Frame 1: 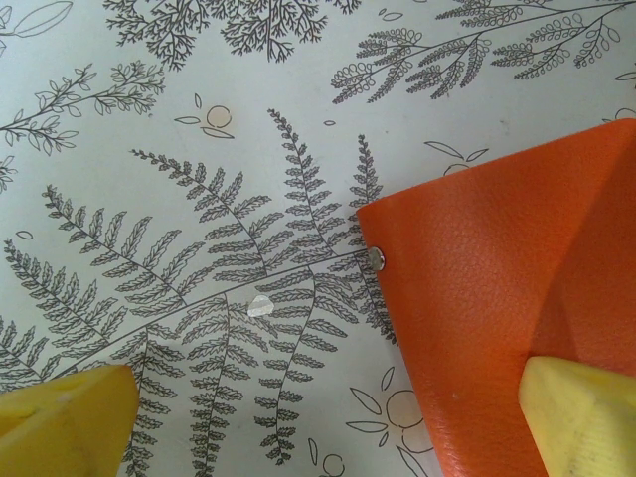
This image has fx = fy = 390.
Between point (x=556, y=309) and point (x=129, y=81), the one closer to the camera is point (x=556, y=309).
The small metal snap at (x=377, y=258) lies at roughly 0.10 metres from the camera.
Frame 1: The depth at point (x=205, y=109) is 0.12 metres.
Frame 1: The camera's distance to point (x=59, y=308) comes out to 0.11 metres.
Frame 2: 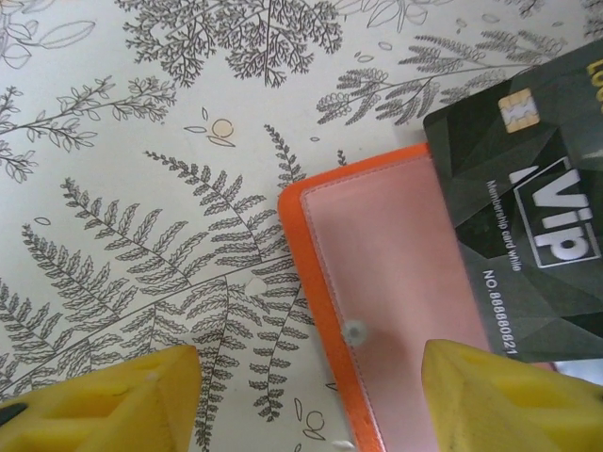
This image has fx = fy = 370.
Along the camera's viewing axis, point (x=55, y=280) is 0.12 metres out.
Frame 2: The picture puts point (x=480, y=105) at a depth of 0.11 metres.
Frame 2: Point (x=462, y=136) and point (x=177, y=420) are 0.11 metres apart.
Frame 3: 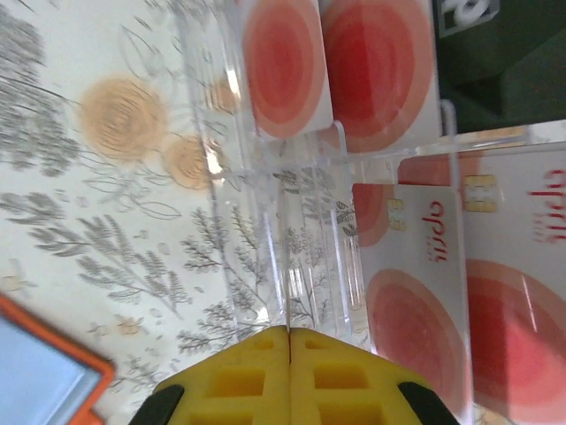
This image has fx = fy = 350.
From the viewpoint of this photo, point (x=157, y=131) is 0.18 metres away.
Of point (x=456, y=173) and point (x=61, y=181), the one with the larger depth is point (x=61, y=181).
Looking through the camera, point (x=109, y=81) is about 0.17 metres away.
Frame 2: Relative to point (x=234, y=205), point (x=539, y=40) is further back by 0.02 metres.
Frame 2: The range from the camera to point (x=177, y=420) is 0.08 metres.
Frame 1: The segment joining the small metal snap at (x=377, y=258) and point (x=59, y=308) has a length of 0.09 metres.
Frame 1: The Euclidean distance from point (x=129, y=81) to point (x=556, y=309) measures 0.14 metres.
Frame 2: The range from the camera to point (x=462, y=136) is 0.11 metres.
